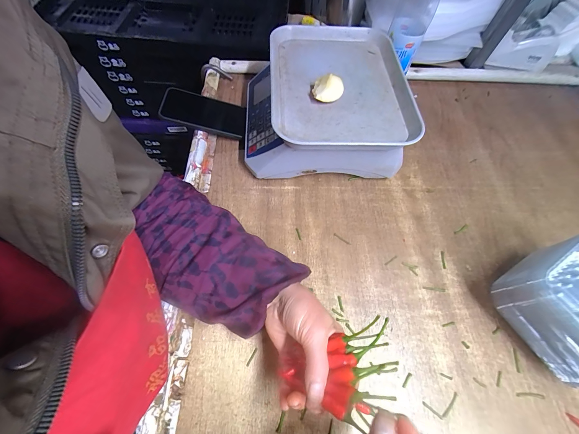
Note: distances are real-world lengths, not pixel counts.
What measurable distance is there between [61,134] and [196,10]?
29.40 inches

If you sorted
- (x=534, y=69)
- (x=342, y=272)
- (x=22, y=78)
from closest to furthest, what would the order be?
(x=22, y=78) → (x=342, y=272) → (x=534, y=69)

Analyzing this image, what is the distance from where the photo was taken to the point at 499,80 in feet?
2.017

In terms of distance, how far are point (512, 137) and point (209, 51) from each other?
27.05 inches

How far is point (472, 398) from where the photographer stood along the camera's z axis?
0.313 metres

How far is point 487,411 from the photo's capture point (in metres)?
0.308

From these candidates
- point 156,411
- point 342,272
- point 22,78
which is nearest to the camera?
point 22,78

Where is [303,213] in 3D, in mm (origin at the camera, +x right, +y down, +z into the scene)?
(23, -6, 419)

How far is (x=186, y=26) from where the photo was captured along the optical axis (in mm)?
654

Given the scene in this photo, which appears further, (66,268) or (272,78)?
(272,78)

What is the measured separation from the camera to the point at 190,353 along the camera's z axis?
0.317m

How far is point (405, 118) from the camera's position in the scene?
0.388 meters

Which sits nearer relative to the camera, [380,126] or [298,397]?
[298,397]

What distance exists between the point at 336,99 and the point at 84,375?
0.413 metres

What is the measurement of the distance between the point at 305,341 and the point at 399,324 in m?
0.170

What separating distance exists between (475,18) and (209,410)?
0.816 meters

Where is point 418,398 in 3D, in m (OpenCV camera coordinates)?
(0.154, 0.218, 0.310)

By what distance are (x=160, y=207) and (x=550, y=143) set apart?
2.377 ft

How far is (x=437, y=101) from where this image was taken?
571 millimetres

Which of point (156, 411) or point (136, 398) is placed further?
point (156, 411)

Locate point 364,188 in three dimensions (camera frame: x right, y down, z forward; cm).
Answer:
(12.9, -4.9, 44.7)

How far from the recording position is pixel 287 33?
47.3cm

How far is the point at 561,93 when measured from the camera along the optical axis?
0.618 meters
